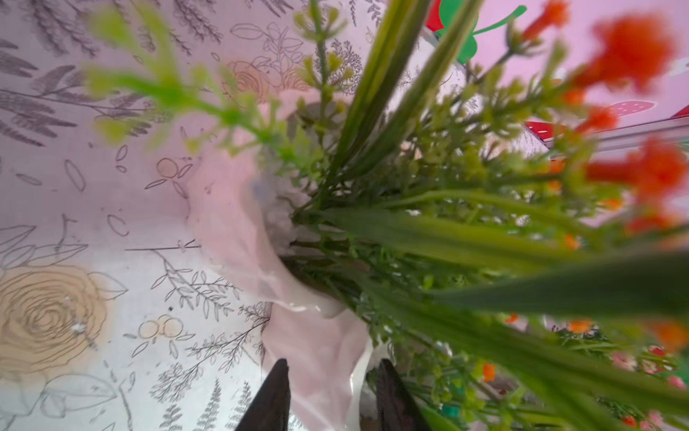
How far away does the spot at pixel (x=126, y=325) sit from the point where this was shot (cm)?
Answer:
12.0
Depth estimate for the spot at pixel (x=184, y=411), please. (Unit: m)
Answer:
0.136
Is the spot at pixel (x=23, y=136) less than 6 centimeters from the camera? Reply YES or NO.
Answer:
NO
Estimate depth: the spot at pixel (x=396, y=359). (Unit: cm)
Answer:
11.1
